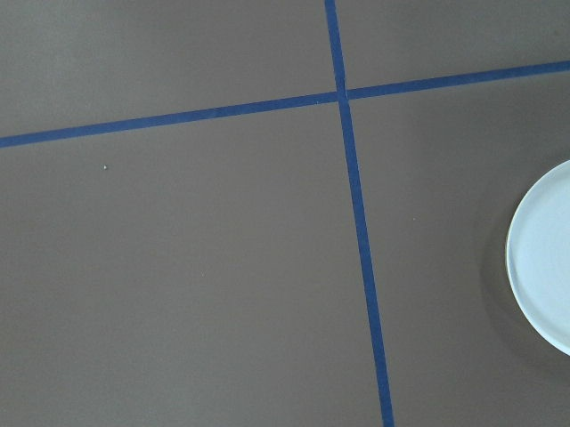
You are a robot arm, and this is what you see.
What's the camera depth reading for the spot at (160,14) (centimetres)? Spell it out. forty centimetres
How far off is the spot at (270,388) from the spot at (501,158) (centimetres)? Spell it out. thirty centimetres
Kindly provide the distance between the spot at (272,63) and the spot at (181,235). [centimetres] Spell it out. nineteen centimetres
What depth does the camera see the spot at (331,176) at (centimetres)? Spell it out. thirty-nine centimetres
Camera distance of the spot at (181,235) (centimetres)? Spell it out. thirty-nine centimetres
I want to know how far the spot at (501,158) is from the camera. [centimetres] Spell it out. thirty-eight centimetres
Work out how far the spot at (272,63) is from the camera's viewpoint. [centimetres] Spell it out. forty centimetres
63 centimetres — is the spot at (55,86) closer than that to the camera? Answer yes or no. yes
